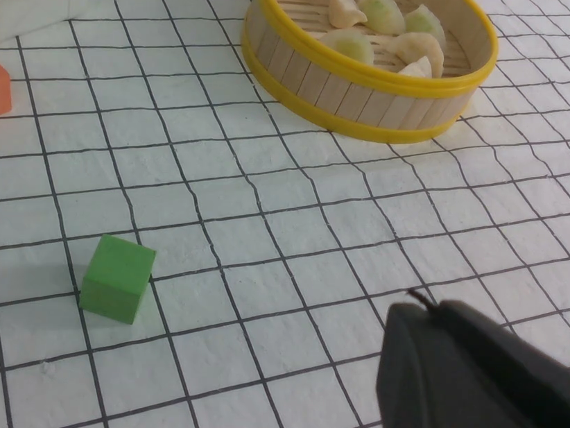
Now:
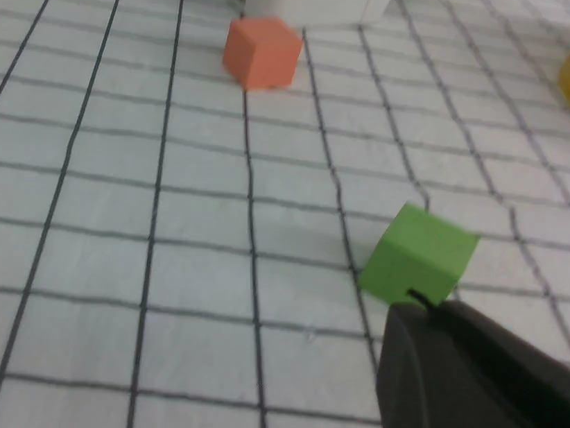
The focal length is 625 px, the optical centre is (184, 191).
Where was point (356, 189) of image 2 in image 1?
[76, 211]
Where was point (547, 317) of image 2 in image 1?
[218, 286]
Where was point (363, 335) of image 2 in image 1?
[85, 350]
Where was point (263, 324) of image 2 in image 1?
[7, 369]
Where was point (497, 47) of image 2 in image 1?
[192, 15]
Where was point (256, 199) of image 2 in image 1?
out of view
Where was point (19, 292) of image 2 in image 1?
out of view
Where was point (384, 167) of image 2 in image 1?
[99, 180]
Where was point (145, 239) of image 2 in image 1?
out of view
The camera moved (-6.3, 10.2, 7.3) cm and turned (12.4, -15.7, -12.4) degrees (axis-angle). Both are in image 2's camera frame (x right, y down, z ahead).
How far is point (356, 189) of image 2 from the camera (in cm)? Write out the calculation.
Match in image 1: (76, 211)
Lens distortion: small
Without the rotation = (76, 211) rotated by (-12.4, 15.7, 12.4) degrees = (230, 343)
Parallax in y = 343 - 189 = 154 px
Pixels from centre = 343 - 191 = 152 px
Depth = (focal length × move down - pixels from centre × move ahead) / parallax = (625 × 10.2 - 152 × 7.3) / 154 = (6375 - 1109.6) / 154 = 5265.4 / 154 = 34.2 cm
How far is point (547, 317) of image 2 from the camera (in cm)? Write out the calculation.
Match in image 1: (218, 286)
Lens distortion: small
Without the rotation = (218, 286) rotated by (-12.4, 15.7, 12.4) degrees = (364, 466)
Parallax in x = 364 - 547 = -183 px
Pixels from centre = 364 - 184 = 180 px
Depth = (focal length × move right - pixels from centre × move ahead) / parallax = (625 × (-6.3) - 180 × 7.3) / (-183) = (-3937.5 - 1314) / (-183) = -5251.5 / (-183) = 28.7 cm
